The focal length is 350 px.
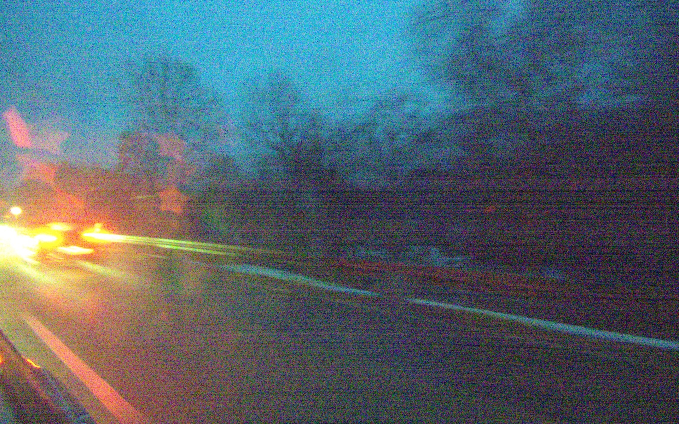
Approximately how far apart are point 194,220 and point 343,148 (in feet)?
95.7

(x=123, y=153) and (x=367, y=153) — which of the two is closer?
(x=367, y=153)

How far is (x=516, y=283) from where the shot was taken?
2007cm

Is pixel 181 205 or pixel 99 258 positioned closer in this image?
pixel 99 258

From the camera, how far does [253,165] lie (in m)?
42.7

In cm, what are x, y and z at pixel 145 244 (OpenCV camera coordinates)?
(-703, 121, 1314)

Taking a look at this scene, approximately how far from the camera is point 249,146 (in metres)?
44.0

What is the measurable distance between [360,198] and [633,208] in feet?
60.9

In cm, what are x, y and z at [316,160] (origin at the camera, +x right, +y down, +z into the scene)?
(-171, -459, 3346)

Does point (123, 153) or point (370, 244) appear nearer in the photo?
point (370, 244)

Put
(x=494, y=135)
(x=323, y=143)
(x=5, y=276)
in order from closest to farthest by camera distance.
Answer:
(x=5, y=276) < (x=494, y=135) < (x=323, y=143)

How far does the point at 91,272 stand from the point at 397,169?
1401 inches

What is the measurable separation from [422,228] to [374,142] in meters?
14.7

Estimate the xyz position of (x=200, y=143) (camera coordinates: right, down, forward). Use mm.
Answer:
(-17568, -8552, 46369)

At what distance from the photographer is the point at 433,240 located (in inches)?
865

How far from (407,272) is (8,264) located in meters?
19.6

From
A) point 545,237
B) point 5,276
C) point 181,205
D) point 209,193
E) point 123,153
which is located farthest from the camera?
point 123,153

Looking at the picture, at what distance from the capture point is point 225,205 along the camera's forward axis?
67.8m

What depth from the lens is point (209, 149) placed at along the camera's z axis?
5445 cm

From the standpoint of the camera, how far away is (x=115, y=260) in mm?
8955

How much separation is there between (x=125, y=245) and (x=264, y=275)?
1500cm

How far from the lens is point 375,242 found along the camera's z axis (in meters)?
23.6

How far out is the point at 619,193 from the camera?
1632 cm
